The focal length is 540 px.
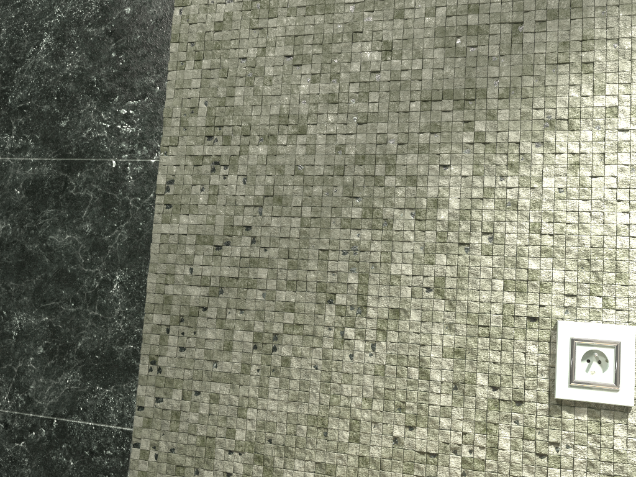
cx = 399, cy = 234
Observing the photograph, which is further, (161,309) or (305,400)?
(161,309)

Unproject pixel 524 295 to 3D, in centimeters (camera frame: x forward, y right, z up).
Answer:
(94, 22, -11)

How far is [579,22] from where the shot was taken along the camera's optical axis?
3.17ft

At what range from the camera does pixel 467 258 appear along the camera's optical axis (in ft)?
3.17

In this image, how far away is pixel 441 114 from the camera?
3.30ft

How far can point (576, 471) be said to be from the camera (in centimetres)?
89

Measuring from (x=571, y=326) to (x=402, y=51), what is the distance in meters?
0.59

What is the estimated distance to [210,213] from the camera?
43.1 inches

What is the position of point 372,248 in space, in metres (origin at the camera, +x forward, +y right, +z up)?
(1.01, -0.05, -0.03)

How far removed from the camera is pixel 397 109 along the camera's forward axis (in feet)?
3.37

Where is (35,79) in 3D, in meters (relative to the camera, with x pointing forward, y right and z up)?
(1.24, -0.83, 0.35)

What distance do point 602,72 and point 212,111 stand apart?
76cm

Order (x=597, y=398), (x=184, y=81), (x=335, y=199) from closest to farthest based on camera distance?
(x=597, y=398) < (x=335, y=199) < (x=184, y=81)

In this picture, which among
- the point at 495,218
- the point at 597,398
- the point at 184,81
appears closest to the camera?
the point at 597,398

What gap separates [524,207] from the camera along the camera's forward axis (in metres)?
0.95

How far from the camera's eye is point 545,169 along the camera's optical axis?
0.95 meters

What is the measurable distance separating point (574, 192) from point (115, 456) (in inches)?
40.4

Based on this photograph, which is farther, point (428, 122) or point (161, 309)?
point (161, 309)

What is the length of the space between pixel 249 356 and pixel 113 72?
2.28 ft

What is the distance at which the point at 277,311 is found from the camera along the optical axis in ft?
3.41

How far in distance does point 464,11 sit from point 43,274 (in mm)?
1037

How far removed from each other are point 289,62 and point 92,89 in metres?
0.47

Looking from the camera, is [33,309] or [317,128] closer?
[317,128]
